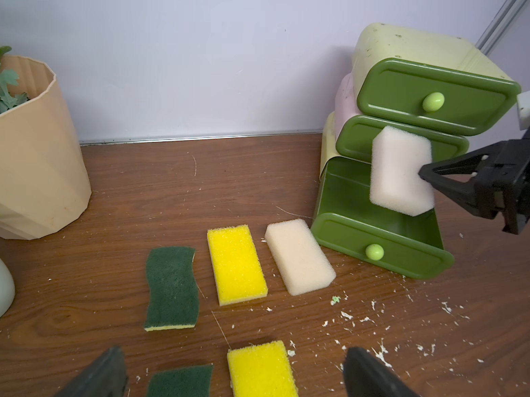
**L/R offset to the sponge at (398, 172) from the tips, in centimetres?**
22.2 centimetres right

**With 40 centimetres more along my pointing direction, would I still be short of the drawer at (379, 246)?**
No

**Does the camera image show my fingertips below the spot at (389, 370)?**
No

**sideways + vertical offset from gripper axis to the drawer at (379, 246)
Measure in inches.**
9.0 inches right / 4.2 inches down

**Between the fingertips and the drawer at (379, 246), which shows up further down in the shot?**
The fingertips

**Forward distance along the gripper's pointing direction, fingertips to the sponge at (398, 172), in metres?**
Approx. 0.236 metres

